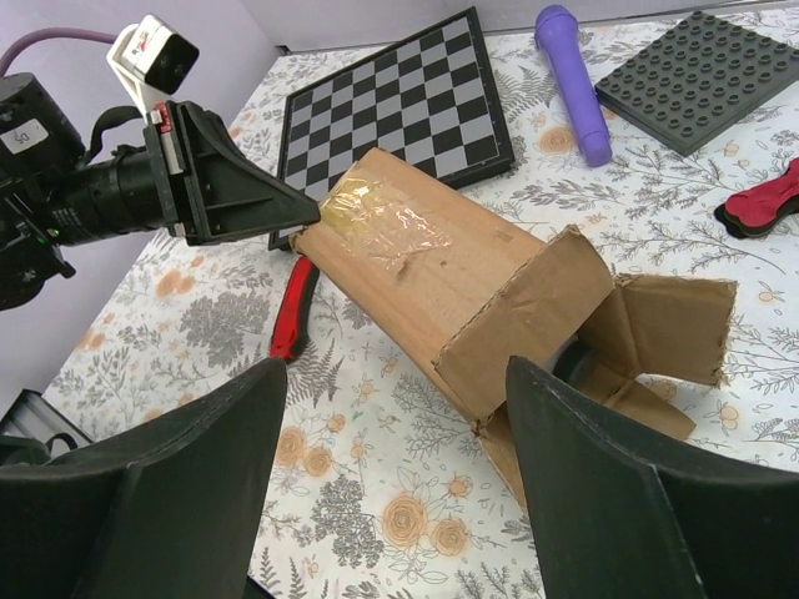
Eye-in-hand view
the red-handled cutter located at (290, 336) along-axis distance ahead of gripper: 9 inches.
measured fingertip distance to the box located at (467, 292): 5 inches.
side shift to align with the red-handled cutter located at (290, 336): 5 inches to the left.
